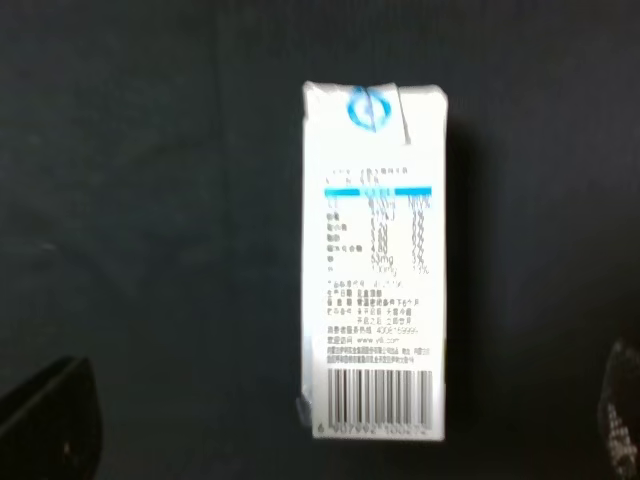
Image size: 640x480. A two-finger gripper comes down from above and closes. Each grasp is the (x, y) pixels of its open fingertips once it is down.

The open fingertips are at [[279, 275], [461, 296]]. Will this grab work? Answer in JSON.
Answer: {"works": true}

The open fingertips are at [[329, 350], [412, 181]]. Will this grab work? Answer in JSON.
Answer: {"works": false, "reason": "too_narrow"}

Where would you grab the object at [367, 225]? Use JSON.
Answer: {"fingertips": [[277, 251], [465, 253]]}

